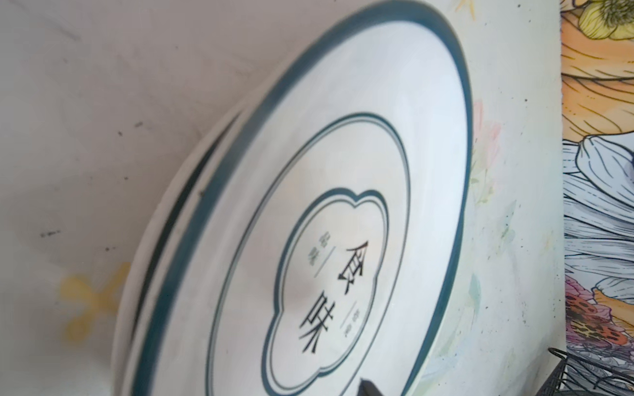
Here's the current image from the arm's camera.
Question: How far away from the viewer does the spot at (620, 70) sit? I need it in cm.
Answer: Roughly 31.2 cm.

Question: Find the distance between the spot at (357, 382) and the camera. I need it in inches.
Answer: That's 6.8 in.

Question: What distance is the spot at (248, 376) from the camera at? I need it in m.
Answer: I'd say 0.113 m.

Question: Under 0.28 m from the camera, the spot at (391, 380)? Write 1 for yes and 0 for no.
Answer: 1

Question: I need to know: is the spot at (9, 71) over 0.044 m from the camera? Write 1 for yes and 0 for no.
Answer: 1

